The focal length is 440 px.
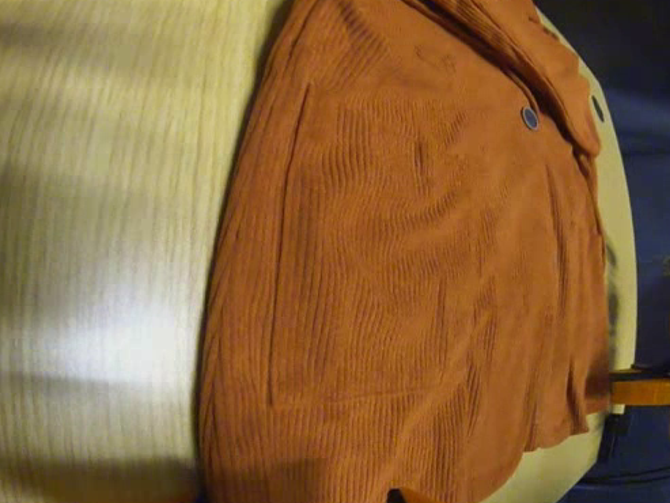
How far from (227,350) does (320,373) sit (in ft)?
0.111

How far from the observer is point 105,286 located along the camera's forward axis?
0.104 meters

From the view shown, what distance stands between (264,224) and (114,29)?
9.1 centimetres

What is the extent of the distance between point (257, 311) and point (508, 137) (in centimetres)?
20.7

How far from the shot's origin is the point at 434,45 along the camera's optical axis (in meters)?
0.204

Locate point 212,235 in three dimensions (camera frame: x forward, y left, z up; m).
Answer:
(0.127, 0.036, 0.006)

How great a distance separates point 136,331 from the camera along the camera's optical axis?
109 millimetres

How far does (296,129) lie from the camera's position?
142mm

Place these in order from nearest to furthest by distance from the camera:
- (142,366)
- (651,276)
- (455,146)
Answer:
(142,366) < (455,146) < (651,276)

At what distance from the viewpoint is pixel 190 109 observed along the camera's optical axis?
125 millimetres

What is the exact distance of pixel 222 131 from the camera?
0.433 feet

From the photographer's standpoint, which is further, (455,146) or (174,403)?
(455,146)

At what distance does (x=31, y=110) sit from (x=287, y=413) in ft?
0.429

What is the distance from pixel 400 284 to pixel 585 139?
300 mm

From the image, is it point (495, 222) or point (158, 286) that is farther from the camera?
point (495, 222)

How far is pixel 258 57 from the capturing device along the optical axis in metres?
0.144

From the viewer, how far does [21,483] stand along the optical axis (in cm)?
7.8

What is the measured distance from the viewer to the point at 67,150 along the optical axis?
10.0 cm

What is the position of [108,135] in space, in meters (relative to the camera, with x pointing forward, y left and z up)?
(0.108, 0.062, 0.040)

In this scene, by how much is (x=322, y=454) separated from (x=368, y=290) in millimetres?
69

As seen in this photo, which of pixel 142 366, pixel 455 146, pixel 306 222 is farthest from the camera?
pixel 455 146

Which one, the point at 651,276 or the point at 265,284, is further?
the point at 651,276

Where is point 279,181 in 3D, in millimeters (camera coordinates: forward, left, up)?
(137, 17, 26)
